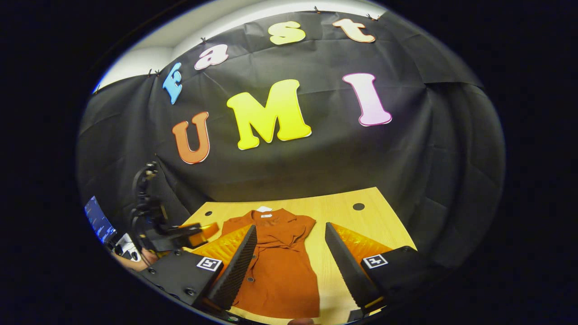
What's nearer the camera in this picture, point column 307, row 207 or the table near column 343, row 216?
the table near column 343, row 216

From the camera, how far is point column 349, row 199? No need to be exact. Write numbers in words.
six hundred fifty-eight millimetres

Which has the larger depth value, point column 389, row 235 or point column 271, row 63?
point column 271, row 63

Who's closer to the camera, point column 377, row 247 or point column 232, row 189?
point column 377, row 247

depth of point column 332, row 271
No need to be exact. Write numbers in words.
three hundred five millimetres

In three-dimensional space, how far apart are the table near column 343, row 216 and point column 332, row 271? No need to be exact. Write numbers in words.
two hundred eighty-four millimetres

